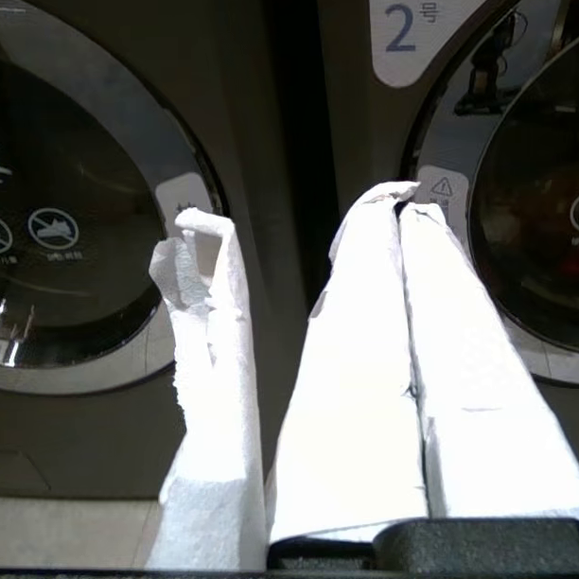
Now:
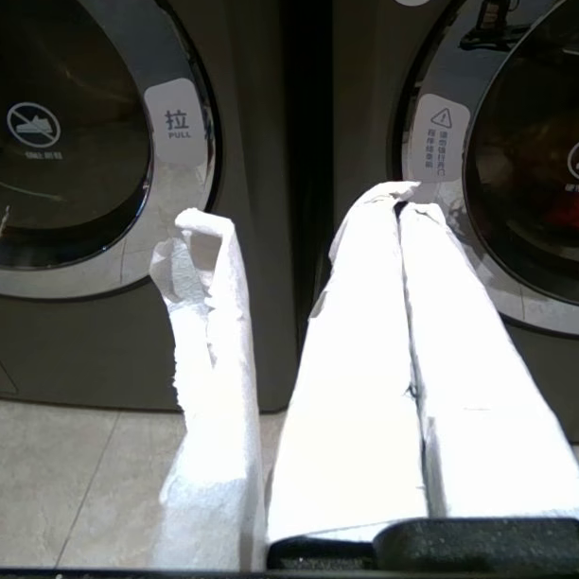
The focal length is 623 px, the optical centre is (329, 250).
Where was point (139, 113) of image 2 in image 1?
[152, 208]
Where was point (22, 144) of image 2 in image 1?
[43, 247]
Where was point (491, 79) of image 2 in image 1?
[488, 141]
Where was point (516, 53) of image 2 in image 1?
[509, 114]
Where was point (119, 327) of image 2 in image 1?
[146, 416]
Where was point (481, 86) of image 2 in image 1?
[478, 148]
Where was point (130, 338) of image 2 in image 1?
[157, 425]
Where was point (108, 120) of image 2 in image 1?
[123, 218]
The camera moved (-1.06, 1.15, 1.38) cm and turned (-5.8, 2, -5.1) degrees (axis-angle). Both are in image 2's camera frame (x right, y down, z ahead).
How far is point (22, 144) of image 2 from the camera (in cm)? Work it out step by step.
Match in image 1: (43, 247)
Lens distortion: small
With the camera's turn undone = (43, 247) rotated by (5.8, -2, 5.1) degrees = (18, 156)
Shift in y = 156 - 144 = 12 px
Pixels from centre = 156 - 250 = -94 px
Depth = (focal length × move down - pixels from centre × move ahead) / shift = (623 × 1.15 - (-94) × 1.38) / 12 = (716.45 - (-129.72)) / 12 = 846.17 / 12 = 70.5 cm
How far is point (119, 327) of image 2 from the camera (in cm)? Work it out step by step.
Match in image 1: (146, 416)
Lens distortion: small
With the camera's turn undone = (146, 416) rotated by (5.8, -2, 5.1) degrees = (115, 334)
Shift in y = 334 - 327 = 7 px, too small to triangulate
Depth ≈ 90.8 cm
